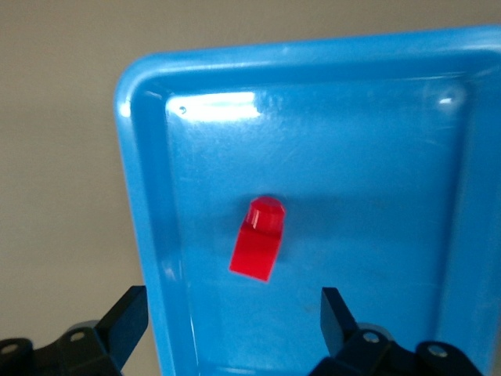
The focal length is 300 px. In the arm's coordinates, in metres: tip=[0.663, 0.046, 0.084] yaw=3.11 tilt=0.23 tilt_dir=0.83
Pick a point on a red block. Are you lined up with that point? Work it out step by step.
Red block: at (258, 239)
Where the gripper would land: (249, 258)
Gap right in the image ≈ 0.006 m
Gap up in the image ≈ 0.015 m
Image right, in the arm's axes = (cos(yaw), sin(yaw)) = (cos(3.11), sin(3.11)) = (-1.000, 0.032)
Image up, in the arm's axes = (-sin(yaw), cos(yaw)) = (-0.032, -1.000)
Move = gap right * image right + gap up * image up = 0.006 * (-1.000, 0.032) + 0.015 * (-0.032, -1.000) = (-0.006, -0.015) m
New position = tip + move = (0.663, 0.046) + (-0.006, -0.015) = (0.657, 0.031) m
Length of the move = sqrt((-0.006)^2 + (-0.015)^2) = 0.016 m
Lined up (within 0.02 m)? 0.016 < 0.02, so yes
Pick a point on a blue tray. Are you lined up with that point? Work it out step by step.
Blue tray: at (145, 197)
Where the gripper would land: (249, 258)
Gap right in the image ≈ -0.078 m
Gap up in the image ≈ 0.043 m
Image right, in the arm's axes = (cos(yaw), sin(yaw)) = (cos(3.11), sin(3.11)) = (-1.000, 0.032)
Image up, in the arm's axes = (-sin(yaw), cos(yaw)) = (-0.032, -1.000)
Move = gap right * image right + gap up * image up = -0.078 * (-1.000, 0.032) + 0.043 * (-0.032, -1.000) = (0.077, -0.045) m
New position = tip + move = (0.663, 0.046) + (0.077, -0.045) = (0.740, 0.001) m
Length of the move = sqrt(0.077^2 + (-0.045)^2) = 0.089 m
Lined up (within 0.02 m)? 0.089 >= 0.02, so no
